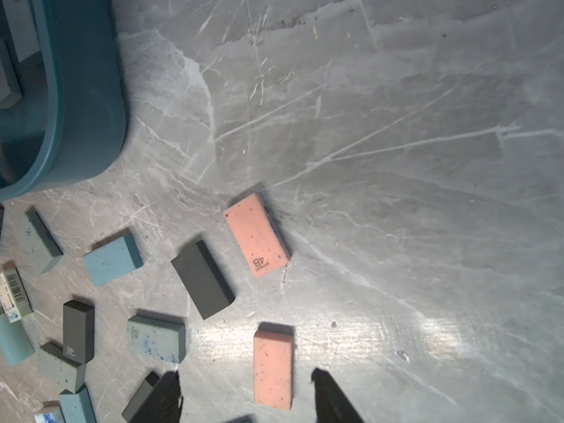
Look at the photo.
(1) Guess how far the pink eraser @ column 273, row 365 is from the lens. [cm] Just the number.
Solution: 18
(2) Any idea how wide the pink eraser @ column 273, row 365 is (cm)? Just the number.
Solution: 3
